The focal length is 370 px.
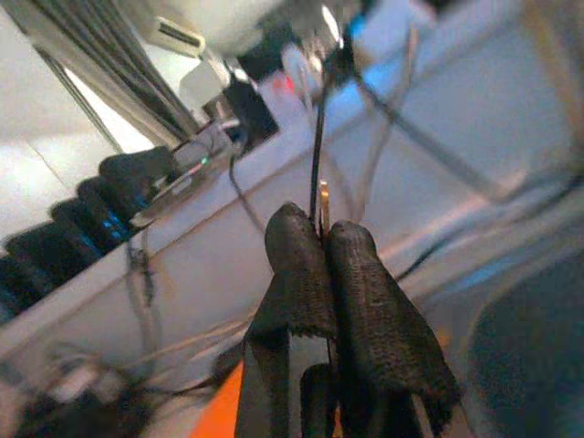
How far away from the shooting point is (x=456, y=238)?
0.435 meters

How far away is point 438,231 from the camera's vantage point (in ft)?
1.442

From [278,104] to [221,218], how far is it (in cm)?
16.2

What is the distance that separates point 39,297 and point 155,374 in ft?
0.774

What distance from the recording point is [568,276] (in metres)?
0.344

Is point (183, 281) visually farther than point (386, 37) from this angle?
Yes

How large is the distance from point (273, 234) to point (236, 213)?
374 mm

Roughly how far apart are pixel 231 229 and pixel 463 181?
28.2 centimetres

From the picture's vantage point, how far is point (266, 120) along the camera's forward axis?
47.6cm

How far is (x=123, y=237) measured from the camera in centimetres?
55.4

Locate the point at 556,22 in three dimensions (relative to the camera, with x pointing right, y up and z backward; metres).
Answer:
(0.233, 0.179, -0.327)

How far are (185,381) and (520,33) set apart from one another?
599 millimetres

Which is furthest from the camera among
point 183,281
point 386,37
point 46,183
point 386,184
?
point 46,183

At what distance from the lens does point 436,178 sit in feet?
1.375

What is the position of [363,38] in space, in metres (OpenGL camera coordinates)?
(0.067, 0.180, -0.360)

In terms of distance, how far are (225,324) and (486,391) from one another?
1.088ft

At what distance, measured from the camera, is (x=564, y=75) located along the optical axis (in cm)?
35.6

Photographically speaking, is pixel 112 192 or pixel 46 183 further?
pixel 46 183

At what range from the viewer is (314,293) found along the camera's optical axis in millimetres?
65

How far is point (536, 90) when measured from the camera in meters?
0.381

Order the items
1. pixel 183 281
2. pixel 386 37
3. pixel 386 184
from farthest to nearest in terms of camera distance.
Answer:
pixel 183 281 > pixel 386 184 > pixel 386 37

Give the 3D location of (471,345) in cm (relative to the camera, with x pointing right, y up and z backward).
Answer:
(15.2, -10.7, -31.9)

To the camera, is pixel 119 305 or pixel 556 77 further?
pixel 119 305
